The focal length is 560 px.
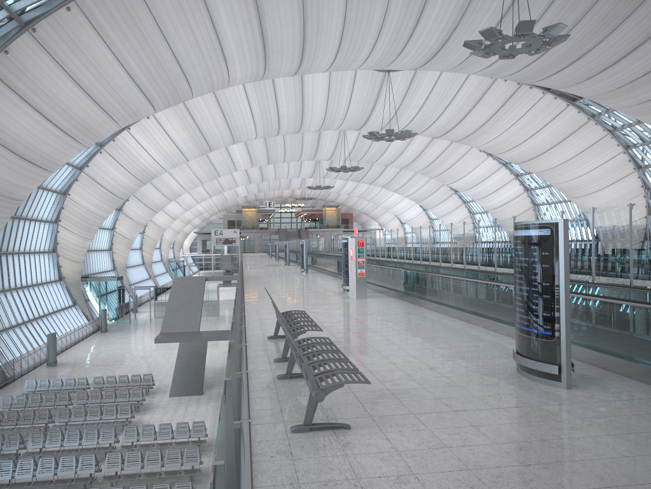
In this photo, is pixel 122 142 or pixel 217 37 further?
pixel 122 142

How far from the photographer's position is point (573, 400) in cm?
578

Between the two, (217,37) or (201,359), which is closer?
(217,37)

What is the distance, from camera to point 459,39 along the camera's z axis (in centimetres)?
2928

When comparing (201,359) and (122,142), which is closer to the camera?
(201,359)

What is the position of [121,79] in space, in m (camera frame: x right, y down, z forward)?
(-9.27, -7.47, 25.64)

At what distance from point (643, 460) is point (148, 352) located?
34.7 meters

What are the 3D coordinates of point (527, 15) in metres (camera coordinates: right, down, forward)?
(9.83, -11.13, 27.45)

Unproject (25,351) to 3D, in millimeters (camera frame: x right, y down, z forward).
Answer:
(-17333, 6194, 32601)

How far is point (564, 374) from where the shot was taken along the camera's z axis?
6.24 meters

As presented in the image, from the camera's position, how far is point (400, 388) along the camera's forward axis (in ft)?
21.0

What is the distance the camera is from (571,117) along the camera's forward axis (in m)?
45.2

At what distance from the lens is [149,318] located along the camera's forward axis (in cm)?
5311

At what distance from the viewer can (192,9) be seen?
23820mm

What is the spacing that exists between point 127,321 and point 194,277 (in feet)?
74.8

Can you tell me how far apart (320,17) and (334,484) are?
2531 cm

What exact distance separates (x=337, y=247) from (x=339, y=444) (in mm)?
31863

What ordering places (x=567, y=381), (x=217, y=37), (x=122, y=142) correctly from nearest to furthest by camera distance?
(x=567, y=381) → (x=217, y=37) → (x=122, y=142)

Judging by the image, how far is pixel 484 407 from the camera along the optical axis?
5.60 meters

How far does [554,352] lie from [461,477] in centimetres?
288

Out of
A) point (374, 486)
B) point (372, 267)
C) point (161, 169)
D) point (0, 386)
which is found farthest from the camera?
point (161, 169)

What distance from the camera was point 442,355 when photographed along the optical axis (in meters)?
8.21

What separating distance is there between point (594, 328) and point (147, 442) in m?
16.2
